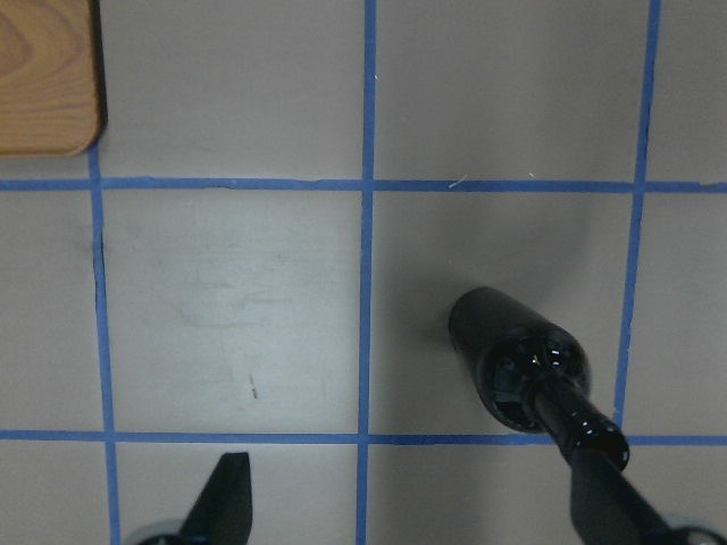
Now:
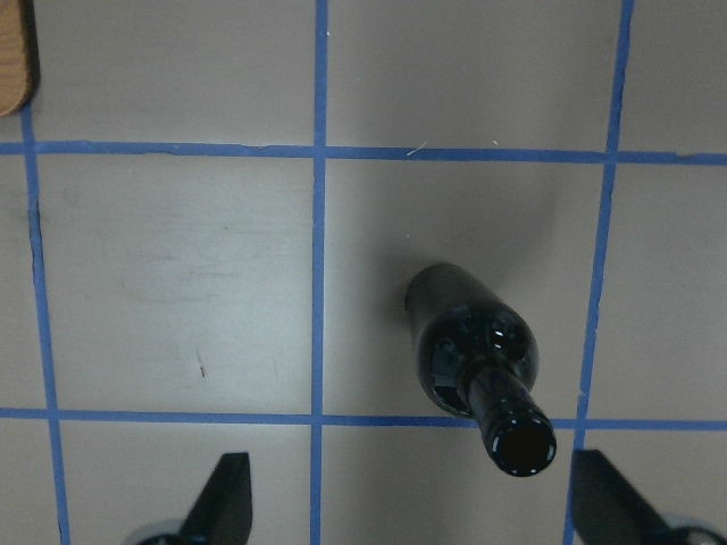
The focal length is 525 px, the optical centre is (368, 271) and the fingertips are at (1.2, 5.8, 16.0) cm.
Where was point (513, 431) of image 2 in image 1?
[591, 440]
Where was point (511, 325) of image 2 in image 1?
[566, 344]
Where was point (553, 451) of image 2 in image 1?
[627, 456]
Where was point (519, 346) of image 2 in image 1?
[576, 364]
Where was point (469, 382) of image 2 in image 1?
[534, 397]
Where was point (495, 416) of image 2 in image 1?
[571, 427]
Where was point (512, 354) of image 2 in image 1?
[571, 371]
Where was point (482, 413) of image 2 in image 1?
[556, 426]
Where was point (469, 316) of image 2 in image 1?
[525, 337]
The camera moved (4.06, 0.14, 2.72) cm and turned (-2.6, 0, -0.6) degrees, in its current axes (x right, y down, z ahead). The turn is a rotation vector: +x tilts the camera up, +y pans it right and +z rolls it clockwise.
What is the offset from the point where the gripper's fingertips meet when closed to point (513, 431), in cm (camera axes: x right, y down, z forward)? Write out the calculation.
Same point in image 1: (591, 440)
Lens distortion: small
Without the rotation = (591, 440) rotated by (2.6, 0, 0.6) degrees = (586, 416)
Disparity in x = 586 − 513 = 73 px
Pixels from centre = 586 − 368 = 218 px
Depth = (focal length × move right − pixels from centre × move ahead) ÷ disparity = (525 × 4.06 − 218 × 2.72) ÷ 73 = (2131.5 − 592.96) ÷ 73 = 1538.54 ÷ 73 = 21.1 cm
Right of the camera = (x − centre x) × depth ÷ focal length = (513 − 368) × 21.1 ÷ 525 = 5.8 cm
Down from the camera = (y − centre y) × depth ÷ focal length = (431 − 271) × 21.1 ÷ 525 = 6.4 cm
Offset = (right, down, depth) − fingertips = (5.8, 6.4, 21.1) − (1.2, 5.8, 16.0) = (4.6, 0.6, 5.1) cm
Between the fingers? no
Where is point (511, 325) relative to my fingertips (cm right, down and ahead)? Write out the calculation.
Same point in image 1: (566, 344)
Lens distortion: small
Without the rotation = (566, 344) rotated by (2.6, 0, 0.6) degrees = (564, 322)
Disparity in x = 564 − 511 = 53 px
Pixels from centre = 564 − 368 = 196 px
Depth = (focal length × move right − pixels from centre × move ahead) ÷ disparity = (525 × 4.06 − 196 × 2.72) ÷ 53 = (2131.5 − 533.12) ÷ 53 = 1598.38 ÷ 53 = 30.2 cm
Right of the camera = (x − centre x) × depth ÷ focal length = (511 − 368) × 30.2 ÷ 525 = 8.2 cm
Down from the camera = (y − centre y) × depth ÷ focal length = (325 − 271) × 30.2 ÷ 525 = 3.1 cm
Offset = (right, down, depth) − fingertips = (8.2, 3.1, 30.2) − (1.2, 5.8, 16.0) = (7.0, -2.7, 14.2) cm
Between the fingers? no
